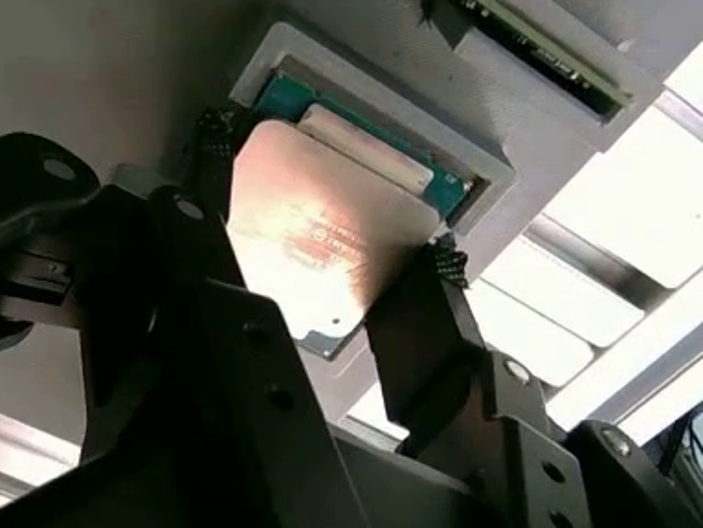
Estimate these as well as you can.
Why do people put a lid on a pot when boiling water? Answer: A lid keeps the heat in so the water boils faster.
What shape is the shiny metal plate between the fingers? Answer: It is roughly square with rounded corners.
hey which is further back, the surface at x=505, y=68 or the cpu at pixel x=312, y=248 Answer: The cpu at pixel x=312, y=248
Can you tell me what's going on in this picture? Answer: A black robotic gripper is holding a shiny metal-topped piece with a green board at a recess in a grey surface, with bright white panels off to the right.
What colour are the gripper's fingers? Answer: Black
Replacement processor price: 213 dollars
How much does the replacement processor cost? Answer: The replacement processor costs 213 dollars.
